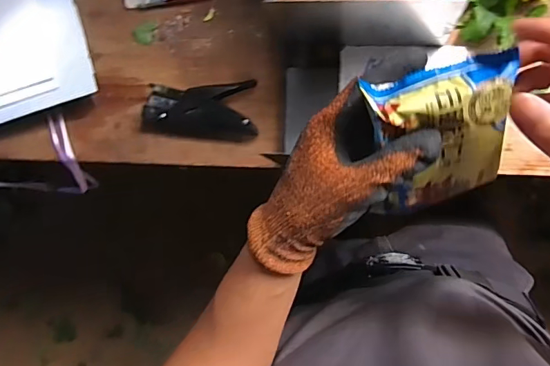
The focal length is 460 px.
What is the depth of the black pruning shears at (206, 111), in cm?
61.0
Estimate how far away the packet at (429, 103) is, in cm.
30.7
